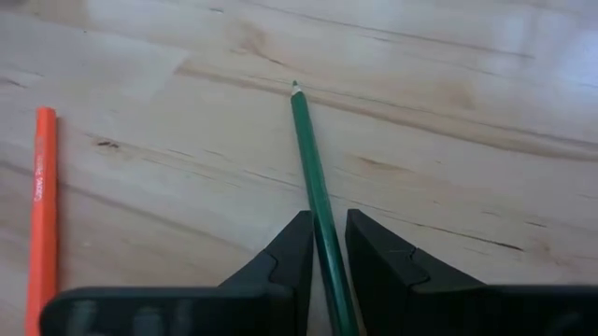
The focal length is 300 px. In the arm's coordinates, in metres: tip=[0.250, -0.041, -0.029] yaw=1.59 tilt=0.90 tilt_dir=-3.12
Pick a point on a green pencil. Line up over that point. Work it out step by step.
Green pencil: pixel (316, 202)
Where the gripper would land: (329, 220)
Error right in the picture: about -0.004 m
Error up in the picture: about 0.007 m
Picture right, in the arm's axes = (cos(yaw), sin(yaw)) = (cos(1.59), sin(1.59)) = (-0.019, 1.000)
Picture up, in the arm's axes = (-sin(yaw), cos(yaw)) = (-1.000, -0.019)
Move = error right * picture right + error up * picture up = -0.004 * (-0.019, 1.000) + 0.007 * (-1.000, -0.019) = (-0.007, -0.004) m
Target = tip + move = (0.250, -0.041) + (-0.007, -0.004) = (0.243, -0.045) m
Length of the move = sqrt((-0.007)^2 + (-0.004)^2) = 0.008 m
Lined up before moving (within 0.02 m)? 0.008 < 0.02, so yes
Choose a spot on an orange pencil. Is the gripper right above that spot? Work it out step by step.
Orange pencil: pixel (39, 210)
Where the gripper would land: (329, 220)
Error right in the picture: about -0.109 m
Error up in the picture: about 0.004 m
Picture right, in the arm's axes = (cos(yaw), sin(yaw)) = (cos(1.59), sin(1.59)) = (-0.019, 1.000)
Picture up, in the arm's axes = (-sin(yaw), cos(yaw)) = (-1.000, -0.019)
Move = error right * picture right + error up * picture up = -0.109 * (-0.019, 1.000) + 0.004 * (-1.000, -0.019) = (-0.002, -0.109) m
Target = tip + move = (0.250, -0.041) + (-0.002, -0.109) = (0.248, -0.150) m
Length of the move = sqrt((-0.002)^2 + (-0.109)^2) = 0.109 m
Lined up (within 0.02 m)? 0.109 >= 0.02, so no
